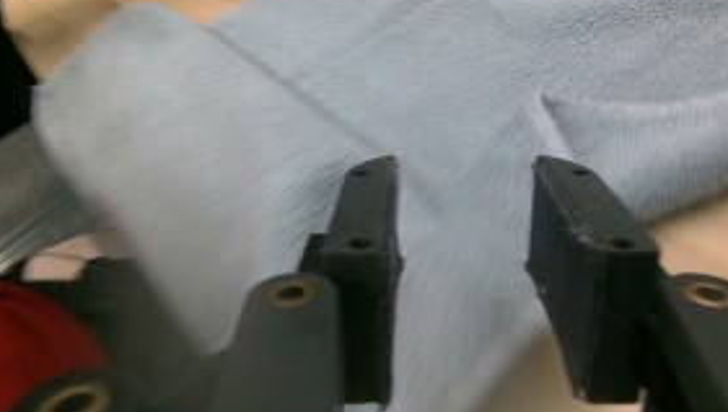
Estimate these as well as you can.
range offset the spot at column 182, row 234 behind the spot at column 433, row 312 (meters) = 0.053
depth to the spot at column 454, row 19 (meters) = 0.298
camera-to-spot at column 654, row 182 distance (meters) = 0.196
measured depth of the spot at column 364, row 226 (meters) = 0.083
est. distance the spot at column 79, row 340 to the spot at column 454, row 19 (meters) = 0.259
